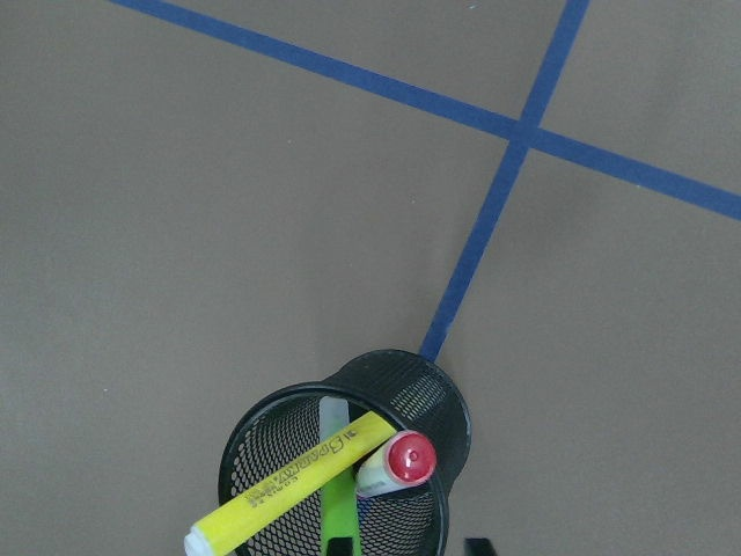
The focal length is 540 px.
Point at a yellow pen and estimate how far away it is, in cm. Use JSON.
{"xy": [214, 535], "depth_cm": 19.5}
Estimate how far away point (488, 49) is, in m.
0.267
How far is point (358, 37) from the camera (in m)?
0.287
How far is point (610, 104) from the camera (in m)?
0.251
